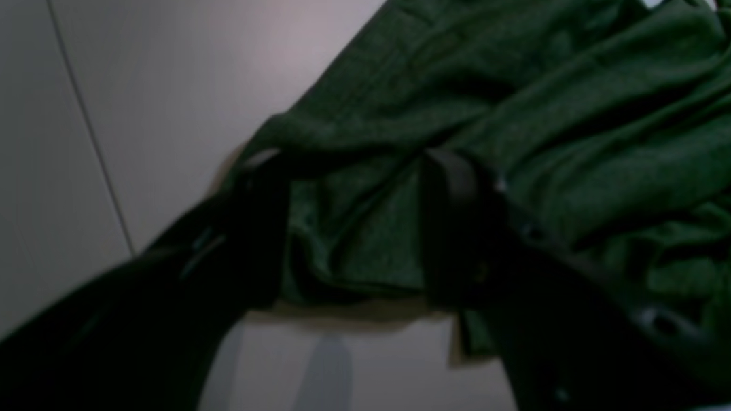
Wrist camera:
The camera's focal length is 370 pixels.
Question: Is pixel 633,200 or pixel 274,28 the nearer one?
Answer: pixel 274,28

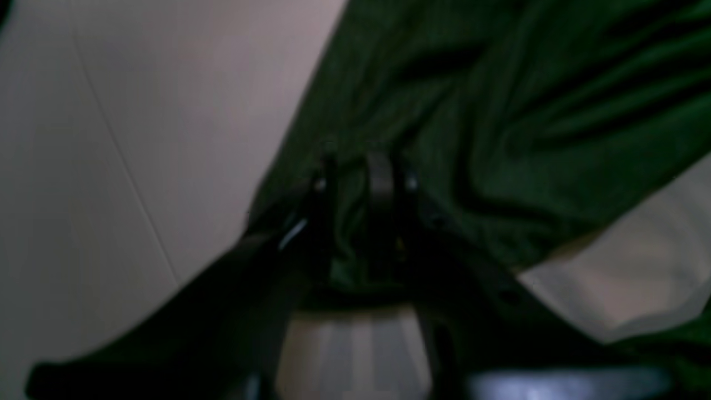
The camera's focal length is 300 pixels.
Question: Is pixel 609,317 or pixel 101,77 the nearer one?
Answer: pixel 609,317

